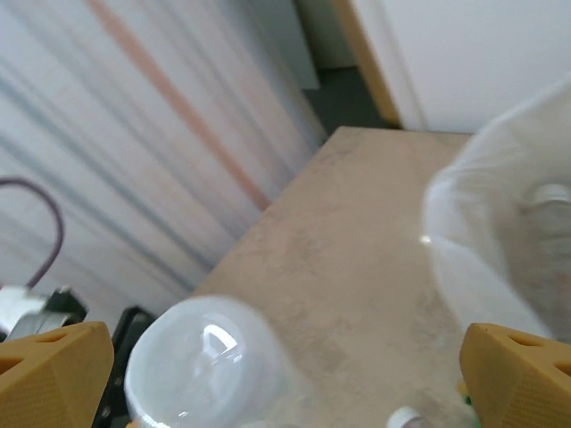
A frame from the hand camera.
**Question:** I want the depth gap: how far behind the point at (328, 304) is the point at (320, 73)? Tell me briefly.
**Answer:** Roughly 2780 mm.

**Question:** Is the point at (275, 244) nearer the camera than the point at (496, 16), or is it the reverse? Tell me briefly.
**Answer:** Should be the point at (496, 16).

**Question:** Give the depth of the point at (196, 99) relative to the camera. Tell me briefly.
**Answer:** 808 mm.

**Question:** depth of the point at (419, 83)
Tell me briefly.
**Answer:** Looks like 722 mm.

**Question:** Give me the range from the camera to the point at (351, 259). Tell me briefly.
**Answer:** Roughly 648 mm from the viewpoint.

